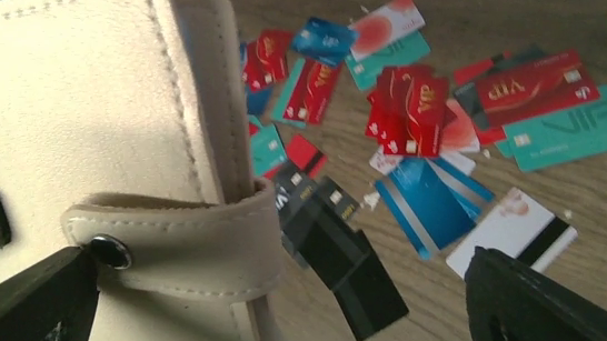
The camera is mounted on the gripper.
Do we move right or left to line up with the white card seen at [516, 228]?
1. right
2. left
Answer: 1.
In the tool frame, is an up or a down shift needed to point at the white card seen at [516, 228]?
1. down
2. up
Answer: 1.
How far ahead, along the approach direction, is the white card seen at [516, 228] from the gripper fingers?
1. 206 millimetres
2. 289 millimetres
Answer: 1.
